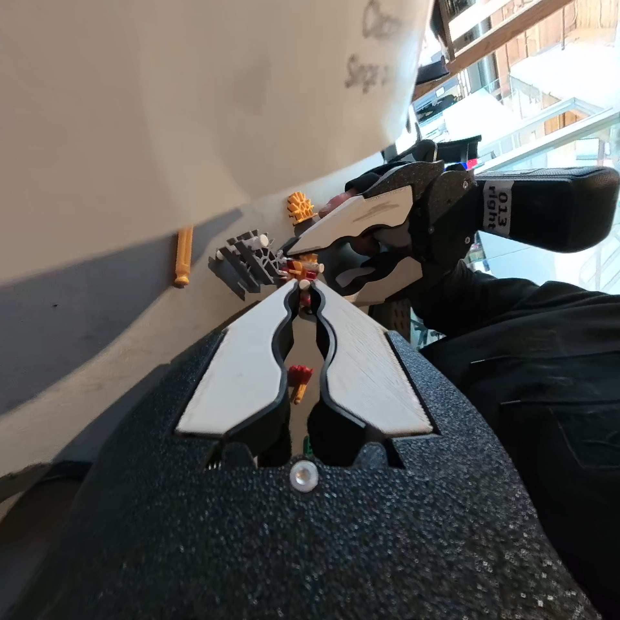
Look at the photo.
### Is pixel [96, 348] less than 220 millimetres from the camera?
Yes

### Camera-to-pixel [51, 472] range (mm)? Leave out the unit.
73

### What depth does the camera see pixel [78, 34] at (mm)? Leave out the unit.
30

### Say how far pixel [541, 70] is from pixel [78, 34]. Use mm. Leave out the unit.
6776

### how far between pixel [96, 348] and pixel [51, 472]
Use mm. Leave out the unit.
38

### Would you say pixel [541, 70] or pixel [317, 265] is farther from the camera?
pixel [541, 70]

### Compare the depth of pixel [531, 72] and pixel [68, 296]; which is closer to the camera?
pixel [68, 296]

